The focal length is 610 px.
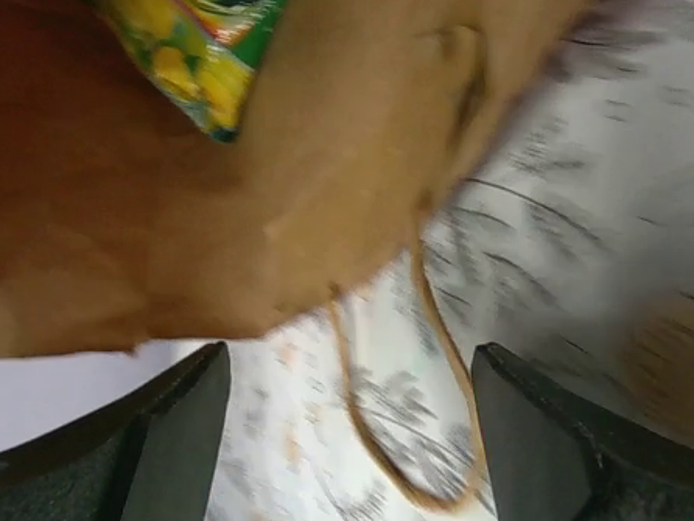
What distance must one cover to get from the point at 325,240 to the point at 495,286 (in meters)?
0.091

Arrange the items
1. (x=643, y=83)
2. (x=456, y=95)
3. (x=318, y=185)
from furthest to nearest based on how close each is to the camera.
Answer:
(x=318, y=185), (x=456, y=95), (x=643, y=83)

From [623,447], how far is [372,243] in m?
0.131

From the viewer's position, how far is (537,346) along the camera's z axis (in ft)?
0.464

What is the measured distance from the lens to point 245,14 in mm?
260

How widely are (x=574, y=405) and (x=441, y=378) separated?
7.8 centimetres

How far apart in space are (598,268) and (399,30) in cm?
10.0

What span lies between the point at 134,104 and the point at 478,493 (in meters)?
0.290

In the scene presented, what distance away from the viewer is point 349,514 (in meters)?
0.236

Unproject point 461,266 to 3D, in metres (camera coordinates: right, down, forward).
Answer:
(0.031, 0.002, 0.166)

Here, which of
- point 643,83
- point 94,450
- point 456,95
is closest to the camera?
point 94,450

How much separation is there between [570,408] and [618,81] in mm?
65

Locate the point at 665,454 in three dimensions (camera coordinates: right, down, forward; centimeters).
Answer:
(4.2, 2.6, 7.8)

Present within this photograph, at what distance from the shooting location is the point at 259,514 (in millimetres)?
339

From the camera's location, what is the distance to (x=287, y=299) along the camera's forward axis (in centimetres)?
25.3

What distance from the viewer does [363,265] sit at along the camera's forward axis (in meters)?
0.211

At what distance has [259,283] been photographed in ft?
0.894

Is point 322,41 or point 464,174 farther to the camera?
point 322,41

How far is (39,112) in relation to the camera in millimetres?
330

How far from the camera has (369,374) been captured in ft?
0.705

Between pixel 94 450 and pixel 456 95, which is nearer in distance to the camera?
pixel 94 450

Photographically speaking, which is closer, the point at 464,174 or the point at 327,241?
the point at 464,174

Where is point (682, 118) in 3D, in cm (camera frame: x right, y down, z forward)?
(6.0, -2.5, 10.8)
